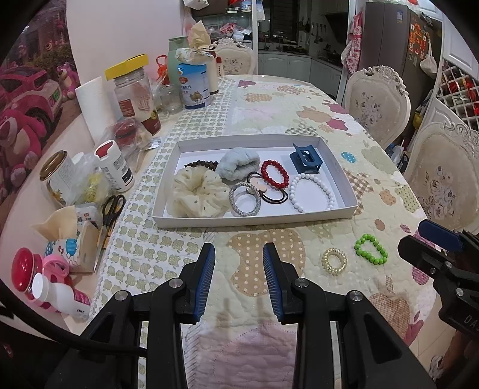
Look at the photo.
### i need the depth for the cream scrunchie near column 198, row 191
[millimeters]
I'd estimate 302 millimeters.

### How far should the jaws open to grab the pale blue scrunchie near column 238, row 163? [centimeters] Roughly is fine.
Maybe 6 centimeters.

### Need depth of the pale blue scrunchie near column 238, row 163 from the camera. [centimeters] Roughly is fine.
Around 31 centimeters.

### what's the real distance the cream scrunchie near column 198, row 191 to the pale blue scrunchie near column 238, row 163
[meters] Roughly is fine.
I'd say 0.08 meters.

